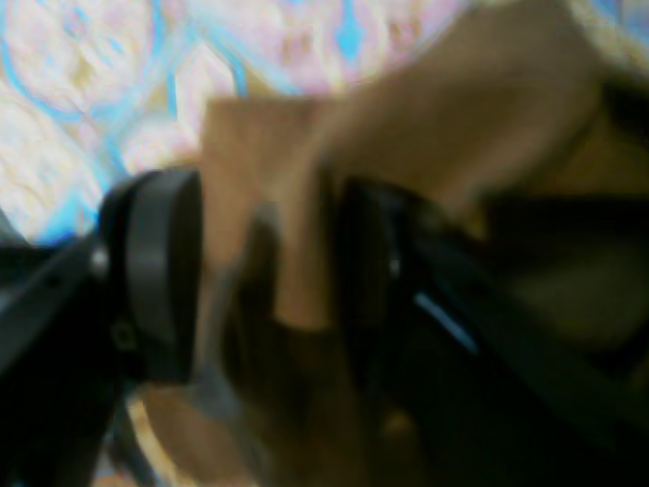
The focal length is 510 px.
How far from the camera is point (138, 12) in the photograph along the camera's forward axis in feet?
0.698

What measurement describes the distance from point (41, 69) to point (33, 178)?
51mm

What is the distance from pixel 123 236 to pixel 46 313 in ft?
0.059

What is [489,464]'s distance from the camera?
0.236ft

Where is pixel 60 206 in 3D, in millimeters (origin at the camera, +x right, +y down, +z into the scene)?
(-126, -18, 226)

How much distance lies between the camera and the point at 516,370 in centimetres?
6.6

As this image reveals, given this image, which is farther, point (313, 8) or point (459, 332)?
point (313, 8)

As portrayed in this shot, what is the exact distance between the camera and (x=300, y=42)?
206mm

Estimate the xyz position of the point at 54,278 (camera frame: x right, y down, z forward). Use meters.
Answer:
(-0.044, 0.006, 0.078)

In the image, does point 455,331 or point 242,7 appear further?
point 242,7

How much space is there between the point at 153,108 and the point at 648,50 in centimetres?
19.2

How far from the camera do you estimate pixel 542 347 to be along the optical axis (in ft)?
0.233

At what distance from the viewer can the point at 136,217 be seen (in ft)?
0.273

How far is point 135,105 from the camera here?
21.8 cm

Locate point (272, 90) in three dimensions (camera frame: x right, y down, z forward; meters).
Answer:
(-0.022, -0.064, 0.210)

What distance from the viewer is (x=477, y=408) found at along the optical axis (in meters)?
0.073

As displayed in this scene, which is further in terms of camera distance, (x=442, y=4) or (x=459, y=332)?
(x=442, y=4)

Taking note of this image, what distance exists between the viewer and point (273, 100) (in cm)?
20.7

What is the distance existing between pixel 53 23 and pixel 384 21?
14.9 centimetres

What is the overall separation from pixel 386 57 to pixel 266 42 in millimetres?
49

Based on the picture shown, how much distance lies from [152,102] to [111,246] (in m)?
0.156
